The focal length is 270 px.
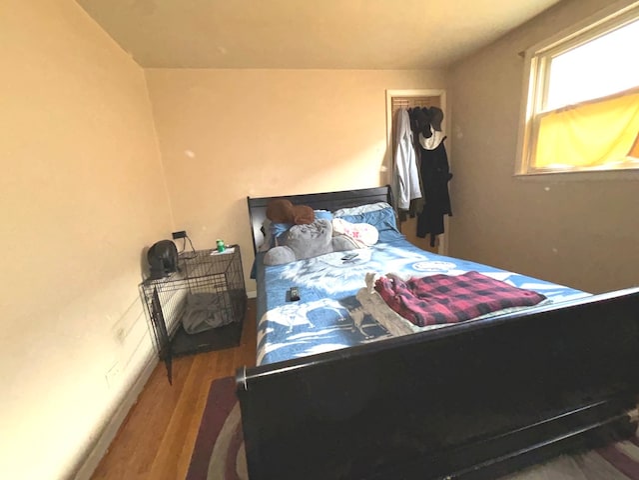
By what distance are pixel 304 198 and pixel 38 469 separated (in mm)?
2430

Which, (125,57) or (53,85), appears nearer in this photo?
(53,85)

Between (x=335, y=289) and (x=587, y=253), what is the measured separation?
184 centimetres

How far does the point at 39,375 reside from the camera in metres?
1.08

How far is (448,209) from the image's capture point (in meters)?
3.03

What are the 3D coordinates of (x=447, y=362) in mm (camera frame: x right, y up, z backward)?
(403, -385, -857)

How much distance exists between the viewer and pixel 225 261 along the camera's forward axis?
2732mm

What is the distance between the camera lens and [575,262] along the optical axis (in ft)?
6.57

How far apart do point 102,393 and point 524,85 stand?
3568 mm

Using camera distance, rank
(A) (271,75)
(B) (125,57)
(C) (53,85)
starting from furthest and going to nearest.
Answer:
1. (A) (271,75)
2. (B) (125,57)
3. (C) (53,85)

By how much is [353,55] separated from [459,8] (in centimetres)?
89

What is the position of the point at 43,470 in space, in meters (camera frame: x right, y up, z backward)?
(-1.07, -0.90, -1.06)

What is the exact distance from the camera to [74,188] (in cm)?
141

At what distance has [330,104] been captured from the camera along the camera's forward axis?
9.27 ft

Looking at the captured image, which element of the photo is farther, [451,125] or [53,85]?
[451,125]

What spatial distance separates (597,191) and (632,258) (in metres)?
0.46

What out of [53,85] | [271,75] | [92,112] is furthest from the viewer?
[271,75]

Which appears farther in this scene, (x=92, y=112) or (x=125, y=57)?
(x=125, y=57)

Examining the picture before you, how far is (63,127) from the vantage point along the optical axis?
1.38m

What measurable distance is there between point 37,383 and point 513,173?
332cm

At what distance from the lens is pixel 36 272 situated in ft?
3.67

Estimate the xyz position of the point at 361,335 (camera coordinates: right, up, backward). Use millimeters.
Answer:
(171, -385, -1102)

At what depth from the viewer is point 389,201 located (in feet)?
10.0
